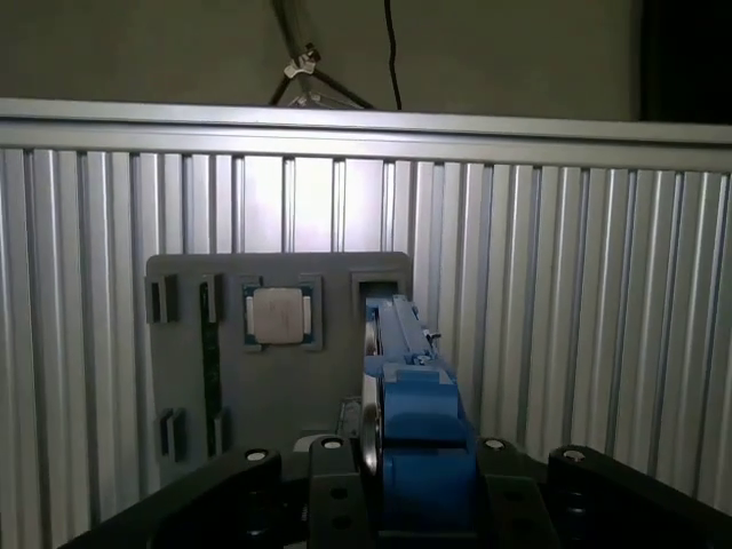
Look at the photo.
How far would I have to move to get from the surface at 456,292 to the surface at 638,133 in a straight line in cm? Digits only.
19.1
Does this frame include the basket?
no
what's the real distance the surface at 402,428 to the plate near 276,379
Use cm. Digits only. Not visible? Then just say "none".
26.0
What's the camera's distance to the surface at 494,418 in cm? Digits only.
37.4
